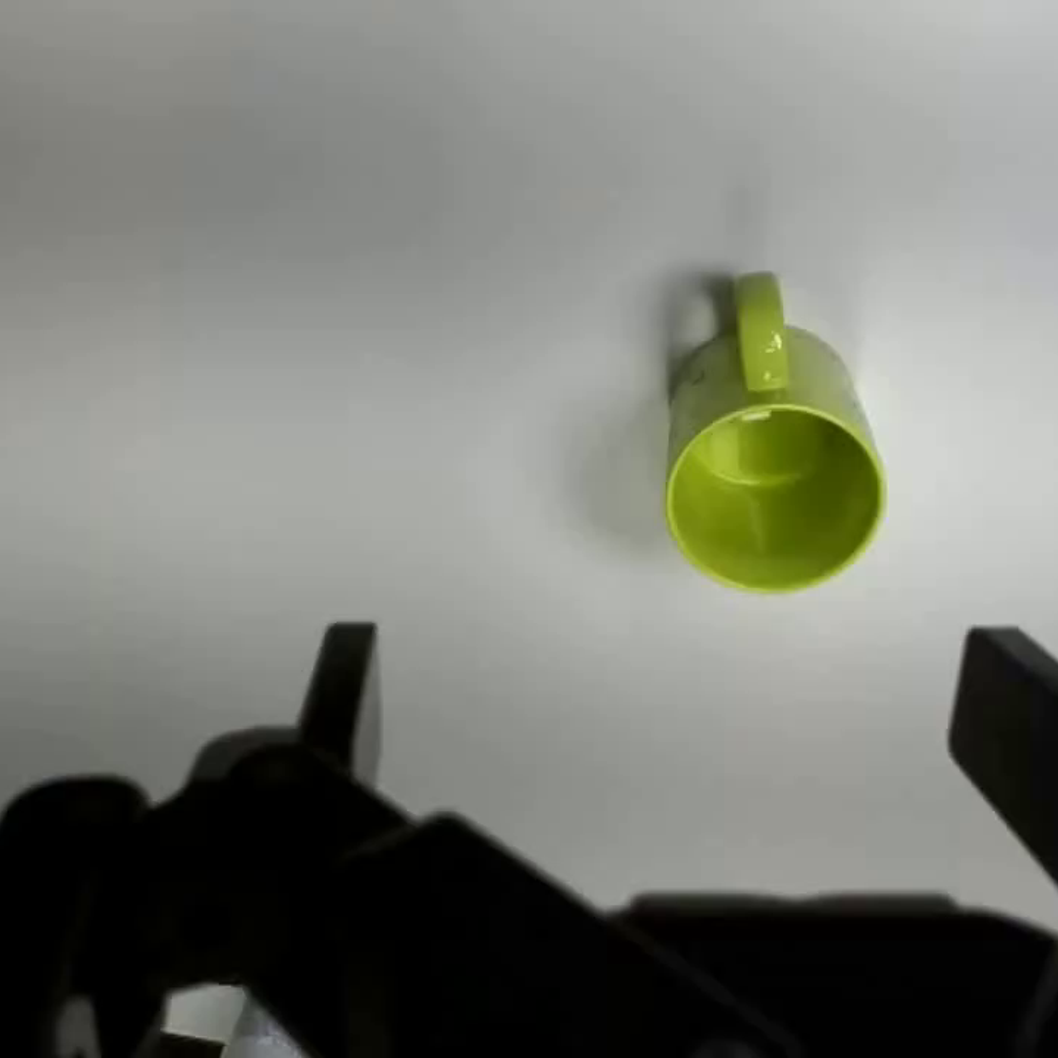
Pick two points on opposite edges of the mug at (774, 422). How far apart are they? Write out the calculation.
Physical size ≈ 13.0 cm
Endpoints: (774, 278), (774, 591)
Size in the image = 591 - 278 = 313 px
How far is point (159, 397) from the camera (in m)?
0.563
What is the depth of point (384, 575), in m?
0.598
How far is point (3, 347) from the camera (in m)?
0.563
